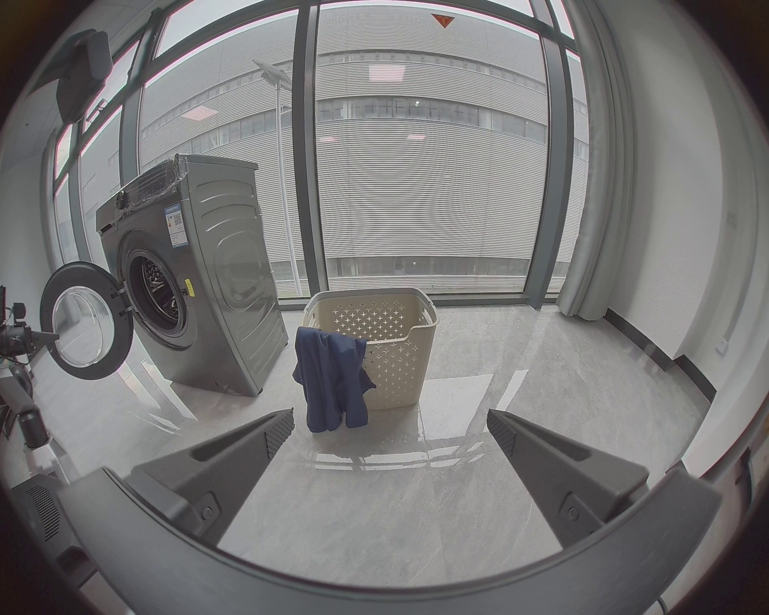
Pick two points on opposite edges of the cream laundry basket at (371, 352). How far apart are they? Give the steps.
True size ≈ 41.6 cm
Edge pixels: (368, 289), (375, 409)
Size in the image = √((375 − 368)² + (409 − 289)²) = 120 px
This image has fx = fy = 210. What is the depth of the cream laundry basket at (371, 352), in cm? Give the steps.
Distance = focal length × true size / size in the image = 210 × 41.6 / 120 = 72.8 cm
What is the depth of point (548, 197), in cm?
103.8
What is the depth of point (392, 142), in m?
0.945
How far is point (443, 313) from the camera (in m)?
1.280
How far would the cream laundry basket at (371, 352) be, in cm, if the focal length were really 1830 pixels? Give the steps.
Distance = focal length × true size / size in the image = 1830 × 41.6 / 120 = 634.4 cm
